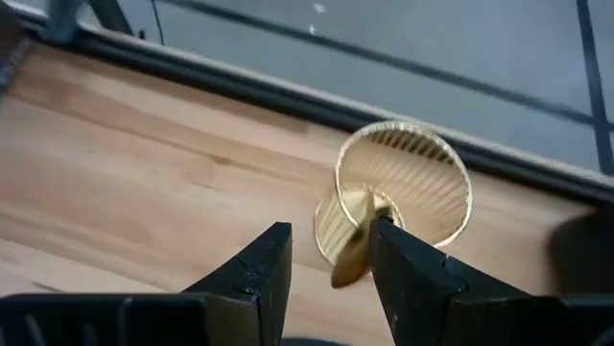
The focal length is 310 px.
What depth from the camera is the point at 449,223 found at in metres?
0.28

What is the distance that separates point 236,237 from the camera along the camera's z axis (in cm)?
26.1

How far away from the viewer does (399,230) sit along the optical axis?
9.3 centimetres

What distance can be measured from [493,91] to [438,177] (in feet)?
4.30

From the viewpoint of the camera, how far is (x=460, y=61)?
1404 millimetres

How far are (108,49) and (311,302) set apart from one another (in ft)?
1.03

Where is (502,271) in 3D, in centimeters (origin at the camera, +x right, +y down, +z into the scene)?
(17.2, 8.4, 26.8)

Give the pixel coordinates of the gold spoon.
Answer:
(351,252)

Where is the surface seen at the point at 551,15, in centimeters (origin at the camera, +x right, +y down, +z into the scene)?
(126.3, -81.7, 157.4)

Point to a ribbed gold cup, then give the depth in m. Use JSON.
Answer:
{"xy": [403, 187], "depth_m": 0.295}

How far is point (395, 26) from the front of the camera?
1472mm

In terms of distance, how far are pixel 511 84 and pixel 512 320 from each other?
5.412ft

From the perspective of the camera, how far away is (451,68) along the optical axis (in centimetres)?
138.2

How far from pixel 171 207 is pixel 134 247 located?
0.04 m

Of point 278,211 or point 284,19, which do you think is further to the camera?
point 284,19

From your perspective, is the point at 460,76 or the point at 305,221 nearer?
the point at 305,221

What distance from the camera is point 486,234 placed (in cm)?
28.2

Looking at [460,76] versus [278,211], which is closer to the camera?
[278,211]

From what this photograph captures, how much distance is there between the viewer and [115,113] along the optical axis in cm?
29.8
